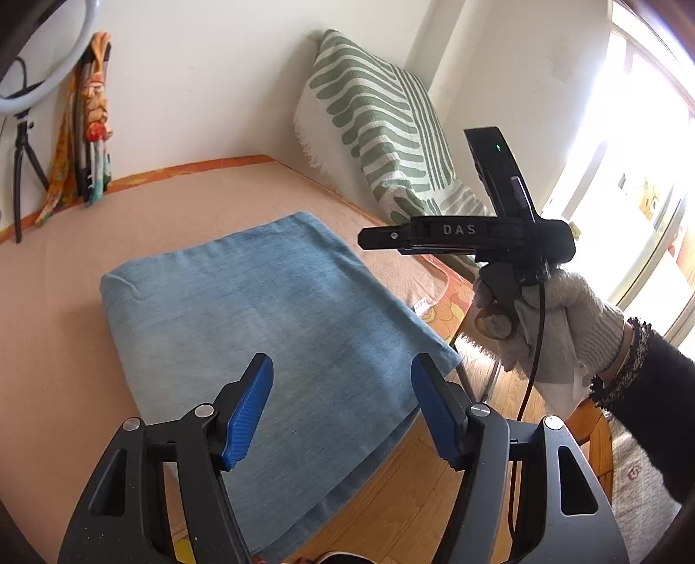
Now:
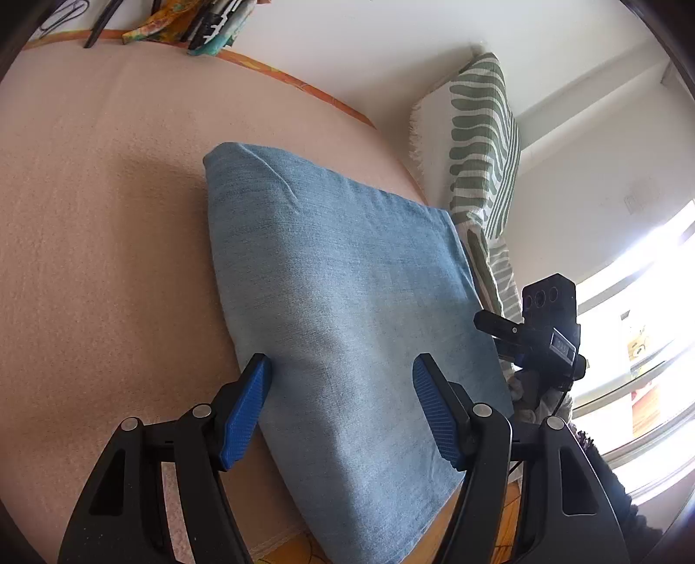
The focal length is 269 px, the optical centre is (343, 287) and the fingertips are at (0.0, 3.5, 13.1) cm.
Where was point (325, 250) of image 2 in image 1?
[159, 317]
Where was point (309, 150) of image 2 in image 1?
[189, 229]
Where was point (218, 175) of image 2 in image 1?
[104, 299]
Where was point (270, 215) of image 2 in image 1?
[124, 311]
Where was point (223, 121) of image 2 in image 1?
[118, 249]
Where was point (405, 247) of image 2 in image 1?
[244, 273]
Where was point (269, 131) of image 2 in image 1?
[154, 235]
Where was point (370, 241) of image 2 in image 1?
[202, 288]
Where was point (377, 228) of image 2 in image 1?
[211, 274]
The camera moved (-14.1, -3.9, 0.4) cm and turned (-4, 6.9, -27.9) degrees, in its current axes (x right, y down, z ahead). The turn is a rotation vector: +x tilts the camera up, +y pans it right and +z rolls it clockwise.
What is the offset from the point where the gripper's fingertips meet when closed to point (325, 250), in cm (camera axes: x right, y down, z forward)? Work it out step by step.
Match in image 1: (159, 317)
Lens distortion: too large to triangulate
Estimated depth ≈ 14.2 cm
Right of the camera = (x - centre x) × depth / focal length = (325 - 343) × 14.2 / 269 = -1.0 cm
Down from the camera = (y - centre y) × depth / focal length = (250 - 287) × 14.2 / 269 = -2.0 cm
Offset = (right, down, depth) - fingertips = (-1.0, -2.0, 14.2) - (0.0, 3.5, 13.1) = (-1.0, -5.5, 1.1) cm
Between the fingers? no
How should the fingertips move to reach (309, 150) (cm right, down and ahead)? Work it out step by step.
Match in image 1: (189, 229)
Lens distortion: too large to triangulate
Estimated depth ≈ 29.6 cm
Right of the camera ≈ -4.1 cm
Down from the camera ≈ -16.7 cm
Offset = (right, down, depth) - fingertips = (-4.1, -16.7, 29.6) - (0.0, 3.5, 13.1) = (-4.1, -20.2, 16.5) cm
Between the fingers? no
